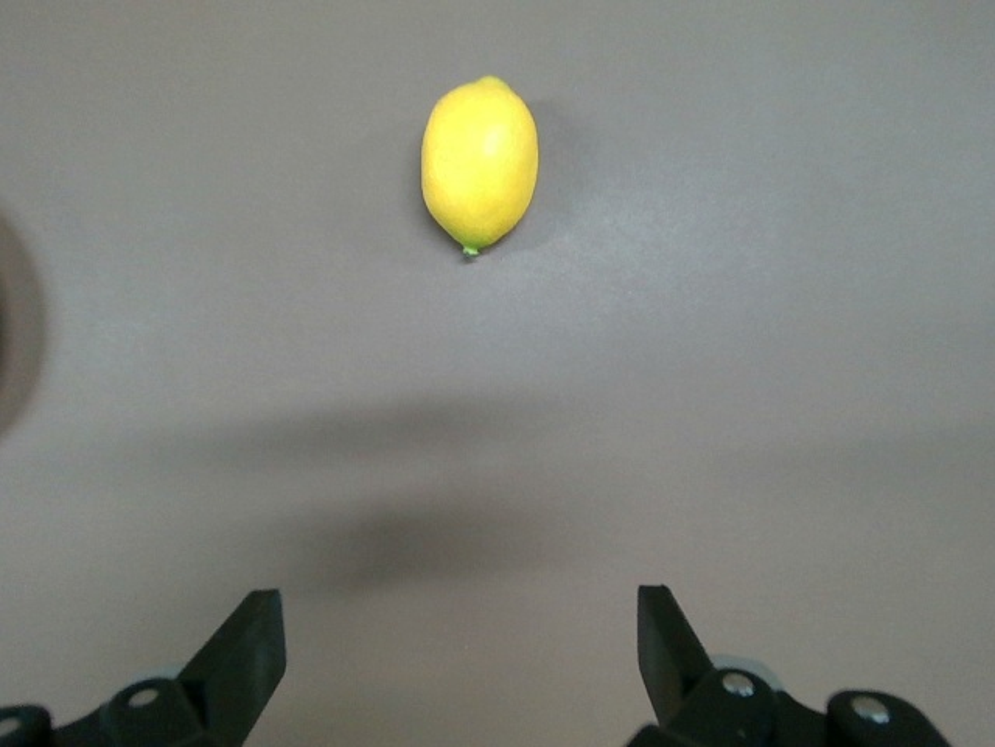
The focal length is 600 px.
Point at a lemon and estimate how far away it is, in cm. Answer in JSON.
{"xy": [482, 139], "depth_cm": 30.5}
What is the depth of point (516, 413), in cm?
36.8
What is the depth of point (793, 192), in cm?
35.8
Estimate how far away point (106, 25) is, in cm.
35.2
